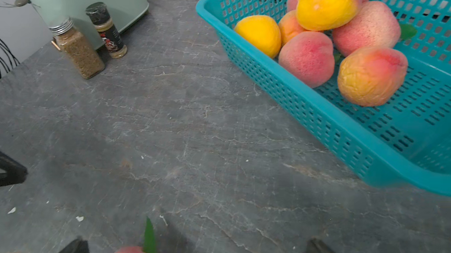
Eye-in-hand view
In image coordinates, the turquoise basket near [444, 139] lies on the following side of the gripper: right.
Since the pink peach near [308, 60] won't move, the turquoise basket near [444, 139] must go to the left in the image to meet it.
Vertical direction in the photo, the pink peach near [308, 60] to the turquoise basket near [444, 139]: down.
